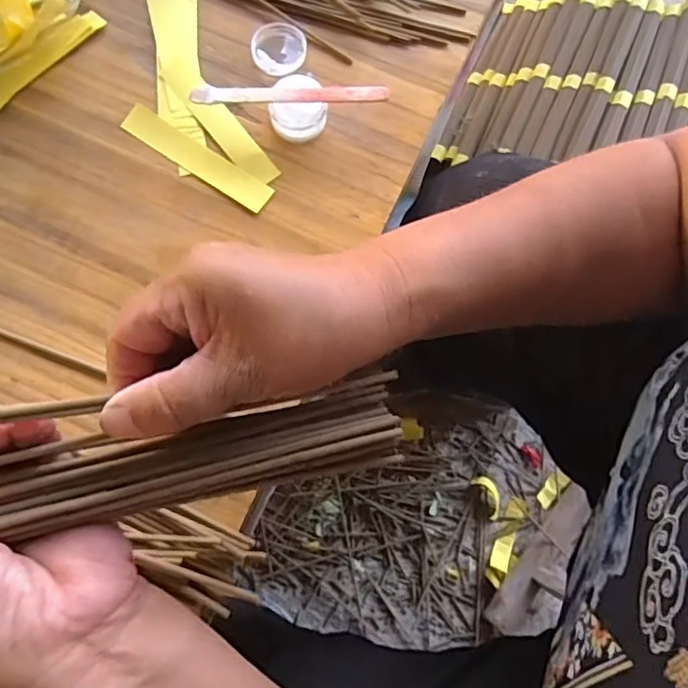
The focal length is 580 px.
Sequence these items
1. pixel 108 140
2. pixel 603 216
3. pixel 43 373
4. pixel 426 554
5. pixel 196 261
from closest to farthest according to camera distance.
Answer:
pixel 196 261 → pixel 603 216 → pixel 43 373 → pixel 108 140 → pixel 426 554

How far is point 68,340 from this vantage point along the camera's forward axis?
333mm

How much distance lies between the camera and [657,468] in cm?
23.4

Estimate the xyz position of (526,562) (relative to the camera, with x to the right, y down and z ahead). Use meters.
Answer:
(0.210, 0.249, 0.709)

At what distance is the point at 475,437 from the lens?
2.489ft

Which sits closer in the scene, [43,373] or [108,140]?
[43,373]

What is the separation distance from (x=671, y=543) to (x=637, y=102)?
0.650 metres

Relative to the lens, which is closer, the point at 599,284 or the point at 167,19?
the point at 599,284

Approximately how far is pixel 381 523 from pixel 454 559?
0.096 m

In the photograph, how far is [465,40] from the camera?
1.271 feet

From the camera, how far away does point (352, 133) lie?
371mm

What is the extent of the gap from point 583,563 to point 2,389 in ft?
1.013

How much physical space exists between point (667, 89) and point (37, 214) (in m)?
0.702

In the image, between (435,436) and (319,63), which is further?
(435,436)

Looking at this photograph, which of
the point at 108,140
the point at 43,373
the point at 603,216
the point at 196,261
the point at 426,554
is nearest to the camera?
the point at 196,261

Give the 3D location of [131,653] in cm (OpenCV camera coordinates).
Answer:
(-7.5, 10.7, 21.3)

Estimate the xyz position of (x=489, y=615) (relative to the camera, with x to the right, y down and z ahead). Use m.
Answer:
(0.163, 0.301, 0.695)

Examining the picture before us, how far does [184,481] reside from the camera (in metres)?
0.224

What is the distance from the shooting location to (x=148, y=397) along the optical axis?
0.202 m

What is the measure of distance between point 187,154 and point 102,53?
10.3cm

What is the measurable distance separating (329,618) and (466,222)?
0.591 meters

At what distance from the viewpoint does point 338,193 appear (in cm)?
36.2

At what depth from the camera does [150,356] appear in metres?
0.218
